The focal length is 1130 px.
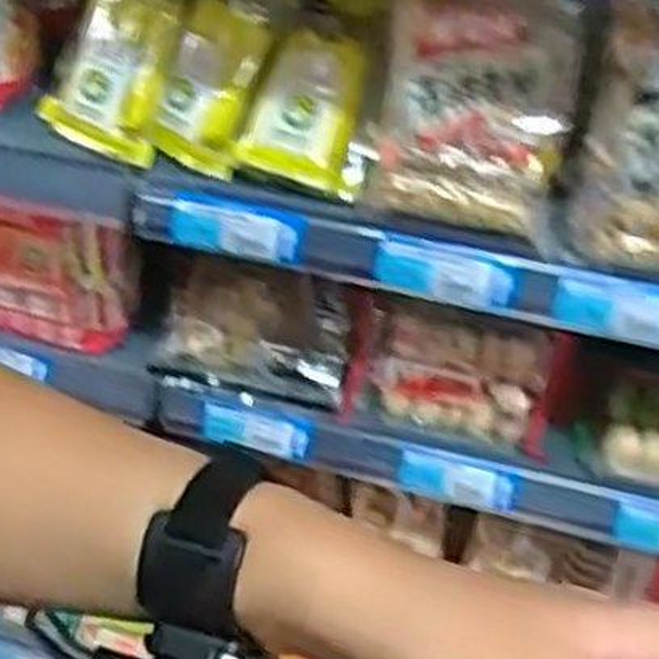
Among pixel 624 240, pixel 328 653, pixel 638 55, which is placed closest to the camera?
pixel 328 653

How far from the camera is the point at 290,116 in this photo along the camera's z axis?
0.822 meters

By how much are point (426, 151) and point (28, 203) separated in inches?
13.19

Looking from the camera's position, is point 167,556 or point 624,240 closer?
point 167,556

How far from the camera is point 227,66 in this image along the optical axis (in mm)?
815

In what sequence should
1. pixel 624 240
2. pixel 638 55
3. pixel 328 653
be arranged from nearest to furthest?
pixel 328 653, pixel 638 55, pixel 624 240

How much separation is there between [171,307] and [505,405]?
321 mm

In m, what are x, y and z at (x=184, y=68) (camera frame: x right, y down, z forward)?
(-0.109, -0.196, 0.826)

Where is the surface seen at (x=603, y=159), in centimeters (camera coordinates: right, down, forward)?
(18.3, -11.5, 76.2)

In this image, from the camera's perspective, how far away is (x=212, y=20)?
848mm

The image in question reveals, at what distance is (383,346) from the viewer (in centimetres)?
99.8

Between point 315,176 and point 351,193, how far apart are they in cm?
2.9

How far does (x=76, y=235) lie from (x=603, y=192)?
448 mm

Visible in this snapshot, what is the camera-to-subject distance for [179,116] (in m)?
0.848

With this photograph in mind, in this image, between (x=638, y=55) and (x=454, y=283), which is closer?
(x=638, y=55)

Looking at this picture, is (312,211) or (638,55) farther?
(312,211)

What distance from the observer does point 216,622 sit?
0.391m

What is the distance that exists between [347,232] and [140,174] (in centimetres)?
16.7

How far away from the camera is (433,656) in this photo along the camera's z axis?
1.140ft

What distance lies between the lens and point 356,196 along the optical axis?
827mm

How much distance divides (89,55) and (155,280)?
0.268 meters

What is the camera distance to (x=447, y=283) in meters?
0.832

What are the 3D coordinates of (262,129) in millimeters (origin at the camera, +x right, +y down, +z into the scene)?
(-50, -150, 831)
